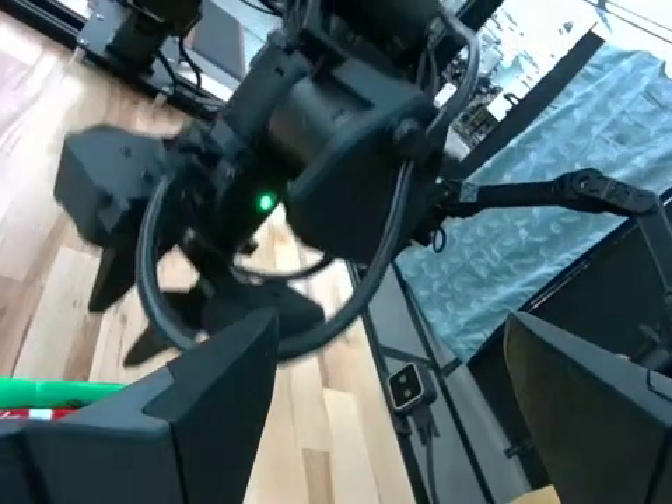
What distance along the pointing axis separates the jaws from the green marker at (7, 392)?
5.1 inches

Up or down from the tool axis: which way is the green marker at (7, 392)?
Down

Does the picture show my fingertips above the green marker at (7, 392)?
Yes

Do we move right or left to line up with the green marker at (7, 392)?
Left

